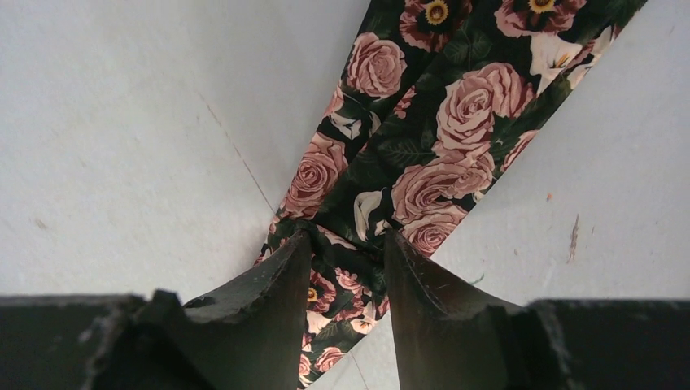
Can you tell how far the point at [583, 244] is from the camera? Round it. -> It's about 14 cm away.
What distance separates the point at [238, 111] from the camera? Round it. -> 13 cm or so.
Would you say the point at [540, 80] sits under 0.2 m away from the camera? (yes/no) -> Yes.
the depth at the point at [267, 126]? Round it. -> Approximately 13 cm.
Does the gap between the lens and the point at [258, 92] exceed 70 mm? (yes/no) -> Yes.
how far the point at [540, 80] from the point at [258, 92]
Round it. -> I'd say 9 cm.
